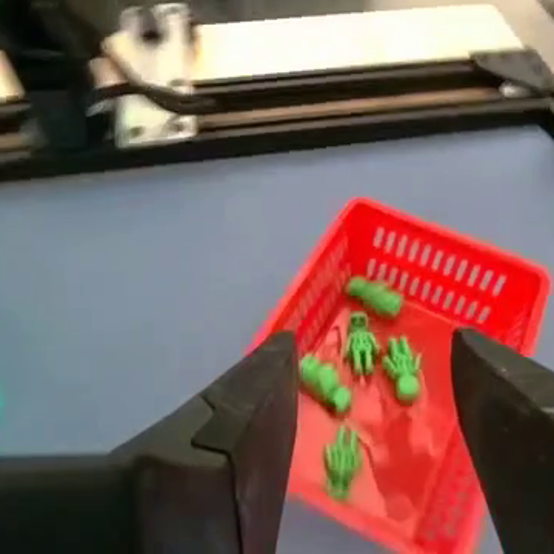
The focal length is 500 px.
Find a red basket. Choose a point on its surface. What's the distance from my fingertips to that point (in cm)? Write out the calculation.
Where the fingertips would meet: at (371, 362), depth ≈ 10.9 cm
Red basket: at (450, 285), depth ≈ 28.5 cm
Forward = object depth - fingertip depth = 28.5 - 10.9 = 17.6 cm
Right of the fingertips ≈ 6.2 cm
Down from the fingertips ≈ -1.4 cm
Straight-line distance = √(forward² + right² + down²) = √(17.6² + 6.2² + (-1.4)²) = 18.7 cm
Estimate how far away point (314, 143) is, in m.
0.388
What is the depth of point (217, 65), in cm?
45.1
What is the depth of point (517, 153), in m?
0.393
